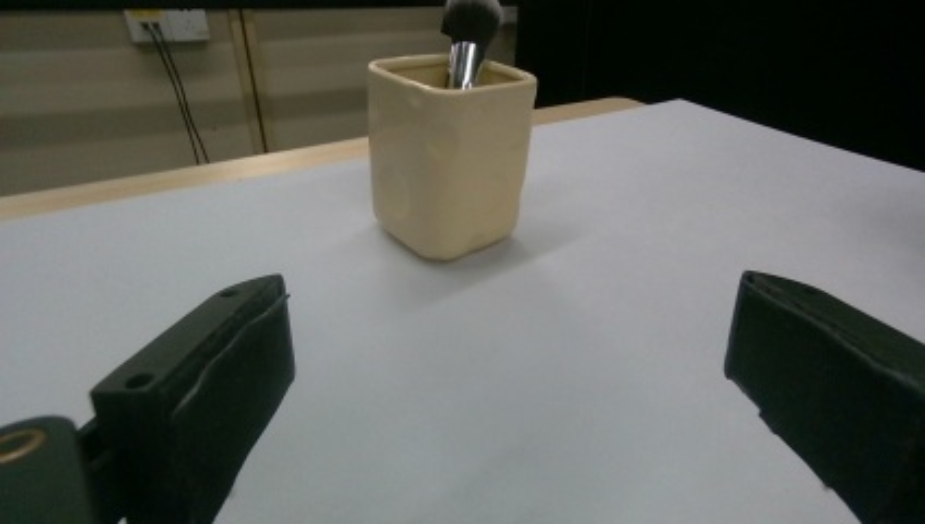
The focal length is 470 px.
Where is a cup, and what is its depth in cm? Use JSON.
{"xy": [454, 153], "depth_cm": 25.5}
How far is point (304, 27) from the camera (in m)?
1.343
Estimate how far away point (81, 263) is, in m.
0.280
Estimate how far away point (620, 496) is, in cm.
18.1
